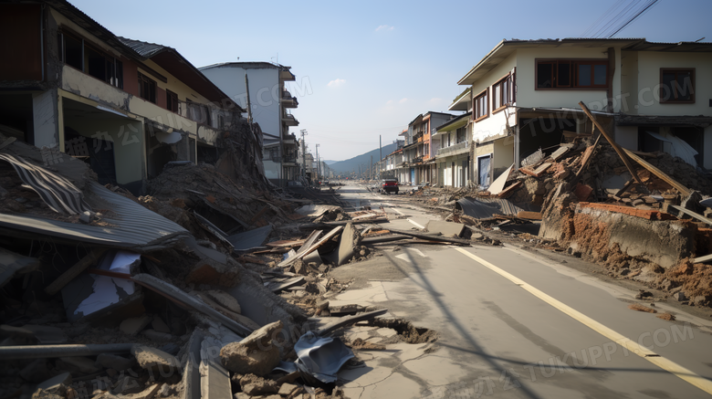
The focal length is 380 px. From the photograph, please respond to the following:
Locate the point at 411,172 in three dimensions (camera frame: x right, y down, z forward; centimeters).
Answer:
(1039, -515, 7181)

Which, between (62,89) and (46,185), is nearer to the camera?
(46,185)

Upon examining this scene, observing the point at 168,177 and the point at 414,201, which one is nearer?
the point at 168,177

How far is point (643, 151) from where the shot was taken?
2086 cm

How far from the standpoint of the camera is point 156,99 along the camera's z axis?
1950cm

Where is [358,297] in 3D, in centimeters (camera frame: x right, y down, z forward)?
(4, 155, 606)

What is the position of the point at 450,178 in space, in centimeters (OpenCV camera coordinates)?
(1013, -225, 4094)

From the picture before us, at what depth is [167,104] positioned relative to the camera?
21172mm

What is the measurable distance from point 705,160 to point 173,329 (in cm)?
2747

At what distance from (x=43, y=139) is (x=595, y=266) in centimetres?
1434

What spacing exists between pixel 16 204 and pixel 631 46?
2620cm

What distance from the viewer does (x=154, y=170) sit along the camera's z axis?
66.0ft

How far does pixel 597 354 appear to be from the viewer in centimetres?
373

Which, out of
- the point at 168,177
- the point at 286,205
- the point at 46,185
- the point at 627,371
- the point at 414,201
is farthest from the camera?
the point at 414,201

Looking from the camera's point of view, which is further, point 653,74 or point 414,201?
point 414,201

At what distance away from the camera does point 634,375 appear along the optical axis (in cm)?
334

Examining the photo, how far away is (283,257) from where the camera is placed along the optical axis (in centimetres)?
977

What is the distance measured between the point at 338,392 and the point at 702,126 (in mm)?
26791

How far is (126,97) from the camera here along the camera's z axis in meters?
14.6

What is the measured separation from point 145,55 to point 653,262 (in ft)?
60.6

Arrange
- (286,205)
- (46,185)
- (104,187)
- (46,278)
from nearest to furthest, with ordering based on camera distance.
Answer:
(46,278), (46,185), (104,187), (286,205)

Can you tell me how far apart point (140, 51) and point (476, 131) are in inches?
827

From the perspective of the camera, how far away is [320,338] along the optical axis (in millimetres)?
4047
